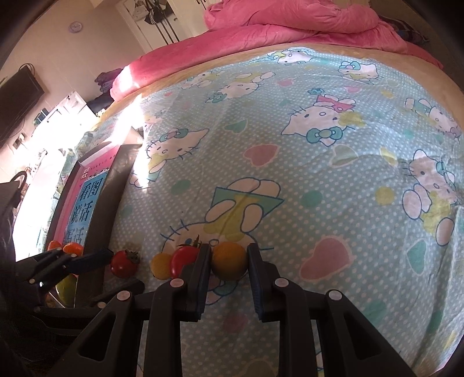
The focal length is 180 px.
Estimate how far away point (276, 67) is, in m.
0.28
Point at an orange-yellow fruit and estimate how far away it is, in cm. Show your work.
Location: (228, 261)
Edges: (229, 241), (229, 281)
Apparent size = 281 - 241 = 40 px
Physical size ≈ 2.6 cm
Depth = focal length · physical size / apparent size = 180 · 2.6 / 40 = 11.7 cm
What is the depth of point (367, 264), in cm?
8.8
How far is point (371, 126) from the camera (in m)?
0.14
